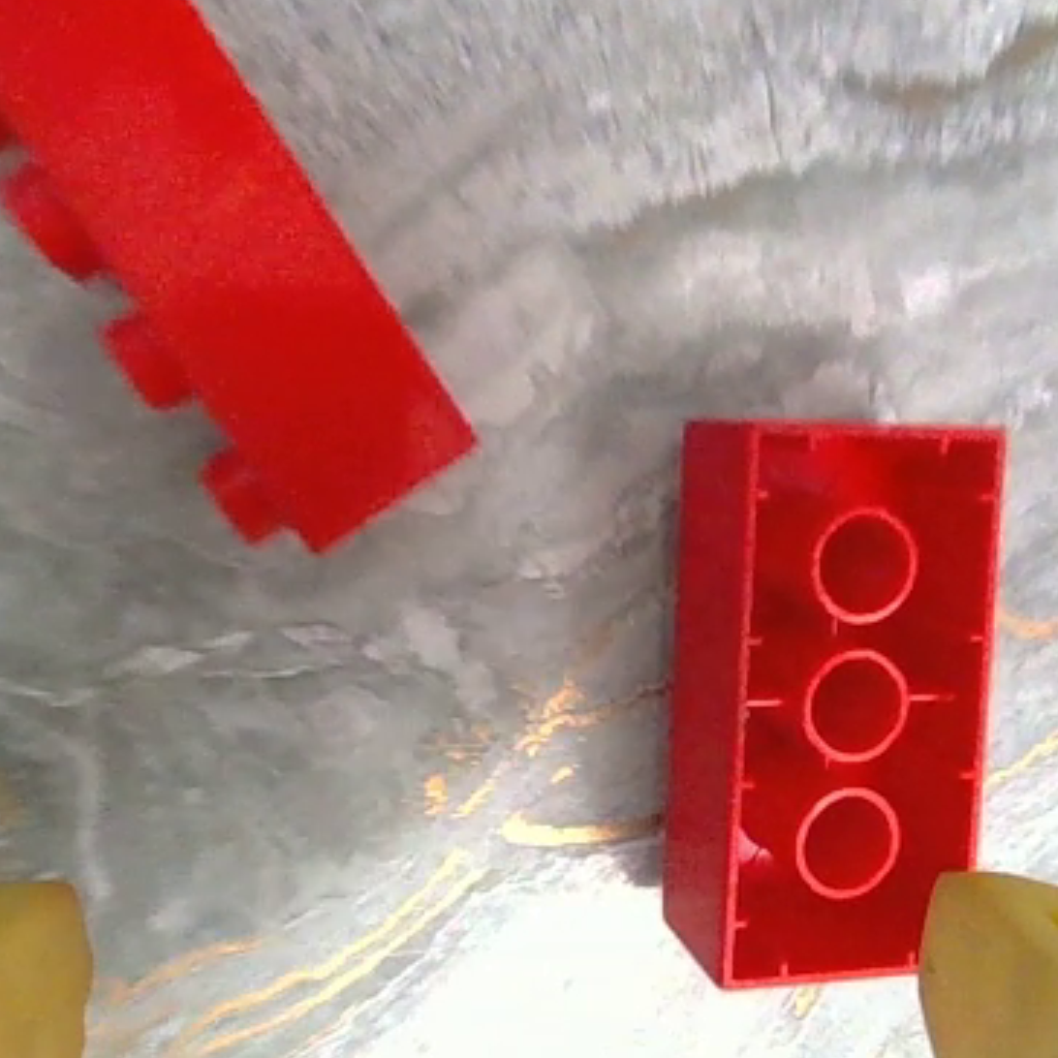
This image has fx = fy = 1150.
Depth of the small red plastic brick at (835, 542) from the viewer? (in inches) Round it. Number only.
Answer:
5
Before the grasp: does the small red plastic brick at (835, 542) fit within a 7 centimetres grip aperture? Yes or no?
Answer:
yes
